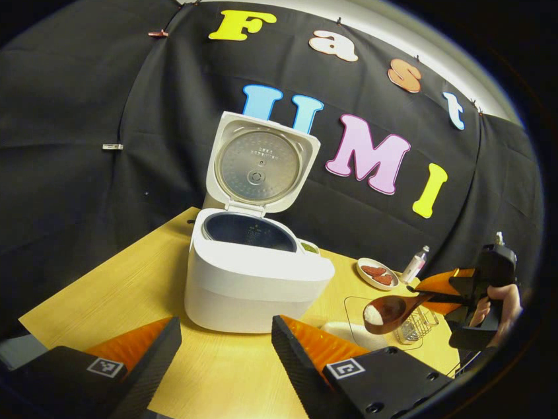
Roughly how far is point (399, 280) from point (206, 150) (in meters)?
1.056

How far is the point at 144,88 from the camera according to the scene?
0.661 metres

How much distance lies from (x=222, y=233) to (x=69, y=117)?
0.719 metres

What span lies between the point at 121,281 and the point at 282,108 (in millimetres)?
860

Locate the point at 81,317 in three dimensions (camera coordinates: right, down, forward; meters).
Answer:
(-0.317, 0.208, 0.189)

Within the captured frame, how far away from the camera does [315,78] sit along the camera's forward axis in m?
0.741

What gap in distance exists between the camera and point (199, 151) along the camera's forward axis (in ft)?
2.619

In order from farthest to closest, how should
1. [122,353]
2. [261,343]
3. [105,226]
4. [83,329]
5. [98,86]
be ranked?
1. [105,226]
2. [98,86]
3. [261,343]
4. [83,329]
5. [122,353]

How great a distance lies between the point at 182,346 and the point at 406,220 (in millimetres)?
1033

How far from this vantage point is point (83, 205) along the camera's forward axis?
1.906 feet

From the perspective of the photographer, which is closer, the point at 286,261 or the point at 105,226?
the point at 286,261

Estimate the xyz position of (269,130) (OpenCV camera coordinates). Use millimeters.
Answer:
(-12, -196, 435)

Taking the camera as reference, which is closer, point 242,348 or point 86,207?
point 242,348

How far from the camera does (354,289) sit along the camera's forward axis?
619mm

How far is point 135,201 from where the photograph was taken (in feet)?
2.640

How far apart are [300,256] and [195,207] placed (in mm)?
707

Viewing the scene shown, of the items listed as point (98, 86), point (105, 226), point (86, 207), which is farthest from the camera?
point (105, 226)

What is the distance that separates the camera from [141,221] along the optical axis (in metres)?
0.842

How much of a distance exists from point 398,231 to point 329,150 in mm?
542

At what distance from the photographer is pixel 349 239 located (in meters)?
0.927

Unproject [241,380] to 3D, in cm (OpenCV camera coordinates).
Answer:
(-3.4, 30.1, 22.3)

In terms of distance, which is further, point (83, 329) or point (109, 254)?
point (109, 254)

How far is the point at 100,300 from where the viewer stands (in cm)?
24.9
